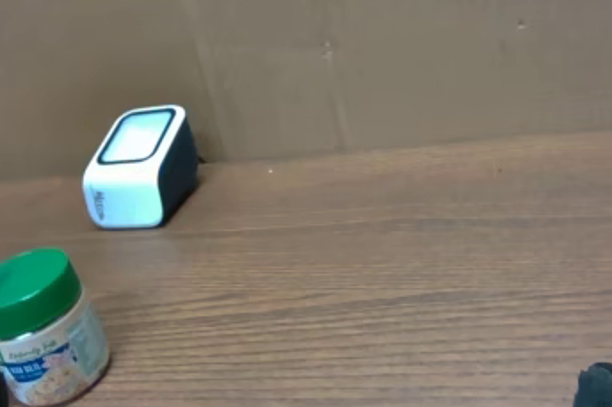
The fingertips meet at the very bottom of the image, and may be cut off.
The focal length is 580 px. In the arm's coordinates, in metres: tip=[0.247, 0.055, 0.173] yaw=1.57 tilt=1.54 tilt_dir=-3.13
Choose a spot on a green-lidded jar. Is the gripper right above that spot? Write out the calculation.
Green-lidded jar: at (40, 326)
Going straight down, the gripper lands: below the image
Offset right in the image ≈ -0.189 m
Offset up in the image ≈ 0.203 m
Image right, in the arm's axes = (cos(yaw), sin(yaw)) = (cos(1.57), sin(1.57)) = (0.001, 1.000)
Image up, in the arm's axes = (-sin(yaw), cos(yaw)) = (-1.000, 0.001)
Move = offset right · image right + offset up · image up = -0.189 · (0.001, 1.000) + 0.203 · (-1.000, 0.001) = (-0.203, -0.189) m
Target = tip + move = (0.247, 0.055) + (-0.203, -0.189) = (0.044, -0.134) m
Length of the move = √((-0.203)² + (-0.189)²) = 0.277 m
Lined up (within 0.02 m)? 0.277 ≥ 0.02, so no
